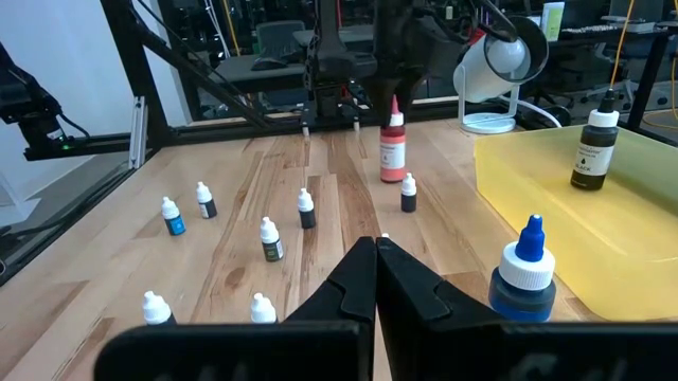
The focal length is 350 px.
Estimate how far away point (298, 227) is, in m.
0.41
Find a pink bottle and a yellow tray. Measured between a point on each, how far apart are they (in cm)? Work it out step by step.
Pink bottle: at (392, 139), depth ≈ 46.3 cm
Yellow tray: at (610, 225), depth ≈ 36.0 cm
Difference across the image ≈ 24.0 cm
Depth difference = 46.3 - 36.0 = 10.3 cm
Distance = sqrt(difference across the image^2 + depth difference^2) = sqrt(24.0^2 + 10.3^2) = 26.1 cm
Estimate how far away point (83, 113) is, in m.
2.22
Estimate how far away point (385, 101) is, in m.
0.43
